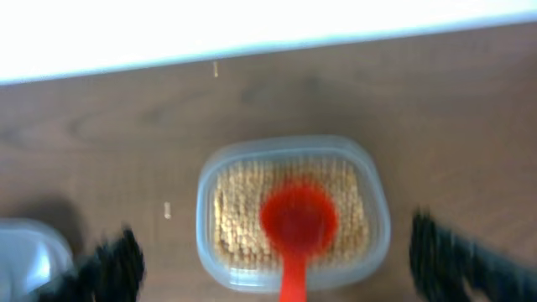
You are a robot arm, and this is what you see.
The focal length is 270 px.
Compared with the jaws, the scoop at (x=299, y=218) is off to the right.
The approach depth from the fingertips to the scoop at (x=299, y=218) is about 11.5 centimeters.
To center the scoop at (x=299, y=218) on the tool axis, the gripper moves 2.8 centimeters right and 7.9 centimeters down.
